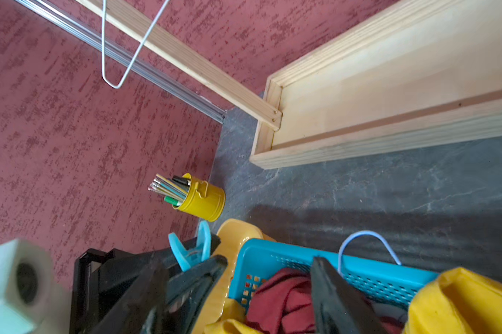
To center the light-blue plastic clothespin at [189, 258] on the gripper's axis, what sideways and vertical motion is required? Aligning the claw with the light-blue plastic clothespin at [189, 258] in the gripper's own frame takes 3 cm to the left and 5 cm down.
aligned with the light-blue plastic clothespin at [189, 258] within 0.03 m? No.
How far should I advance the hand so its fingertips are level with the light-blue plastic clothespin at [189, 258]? Depth-wise, along the approach, the light-blue plastic clothespin at [189, 258] lies in front of the fingers by 5 cm.
